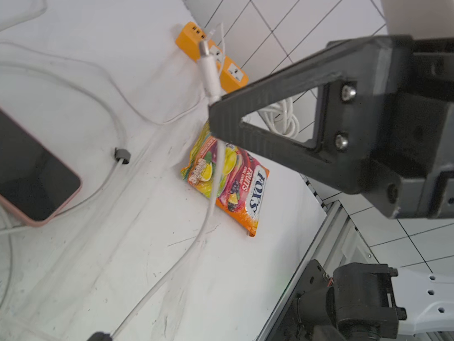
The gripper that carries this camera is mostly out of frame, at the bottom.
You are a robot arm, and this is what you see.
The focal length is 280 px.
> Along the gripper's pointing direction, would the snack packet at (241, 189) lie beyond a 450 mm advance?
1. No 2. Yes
1
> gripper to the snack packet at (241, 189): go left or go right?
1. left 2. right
2
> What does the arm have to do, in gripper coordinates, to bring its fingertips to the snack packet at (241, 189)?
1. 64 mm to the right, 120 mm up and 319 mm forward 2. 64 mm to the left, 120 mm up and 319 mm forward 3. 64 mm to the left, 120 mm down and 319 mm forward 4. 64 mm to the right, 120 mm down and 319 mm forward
4
